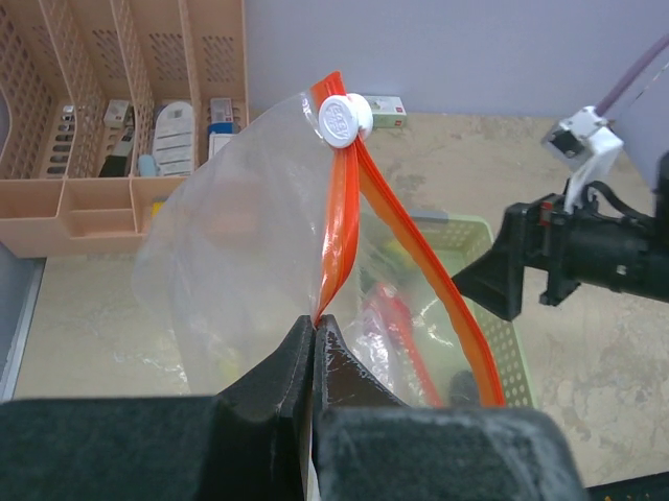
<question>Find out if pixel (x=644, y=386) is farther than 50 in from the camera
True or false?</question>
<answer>False</answer>
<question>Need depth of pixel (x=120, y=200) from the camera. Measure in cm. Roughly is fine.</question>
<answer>I'd estimate 56 cm.</answer>
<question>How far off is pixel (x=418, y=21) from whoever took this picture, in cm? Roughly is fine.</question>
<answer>69 cm or so.</answer>
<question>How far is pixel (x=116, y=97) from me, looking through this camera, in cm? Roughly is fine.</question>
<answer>Around 71 cm.</answer>
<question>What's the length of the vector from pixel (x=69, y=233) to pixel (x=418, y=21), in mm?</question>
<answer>634 mm</answer>
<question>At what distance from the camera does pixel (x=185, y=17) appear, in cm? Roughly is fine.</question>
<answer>The camera is 57 cm from pixel (x=185, y=17).</answer>
